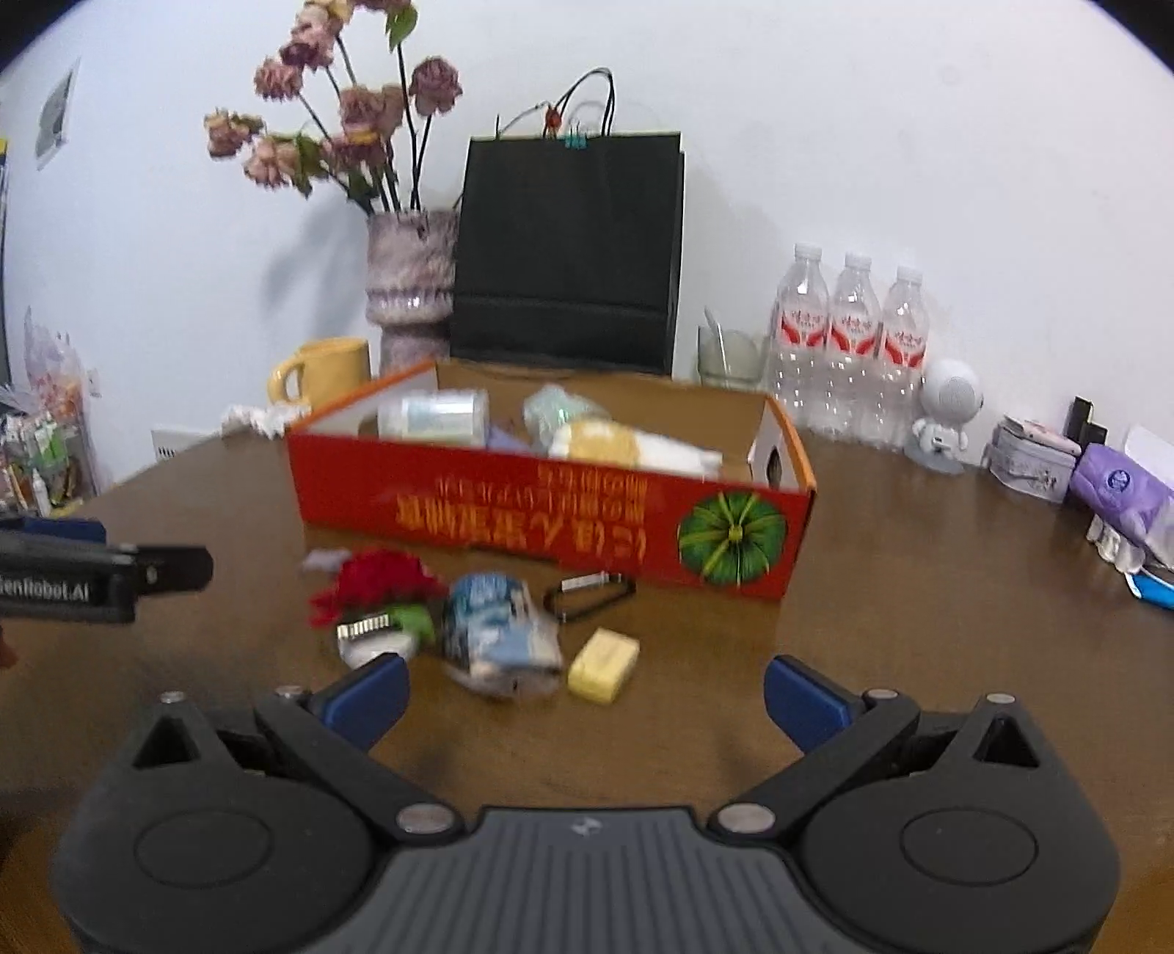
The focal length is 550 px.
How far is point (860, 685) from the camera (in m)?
0.242
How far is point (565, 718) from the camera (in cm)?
22.1
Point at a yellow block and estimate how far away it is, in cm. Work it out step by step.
Location: (601, 667)
Edge pixels: (579, 652), (626, 679)
Apparent size = √((626 − 579)² + (679 − 652)²) = 54 px
True size ≈ 2.4 cm
Distance from the camera = focal length × true size / apparent size = 550 × 2.4 / 54 = 24.4 cm
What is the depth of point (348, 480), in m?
0.323
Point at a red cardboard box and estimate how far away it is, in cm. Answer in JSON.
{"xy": [731, 534], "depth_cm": 28.7}
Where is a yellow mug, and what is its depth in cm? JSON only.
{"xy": [328, 369], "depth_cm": 57.3}
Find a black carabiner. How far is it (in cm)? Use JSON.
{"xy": [593, 581], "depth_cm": 30.7}
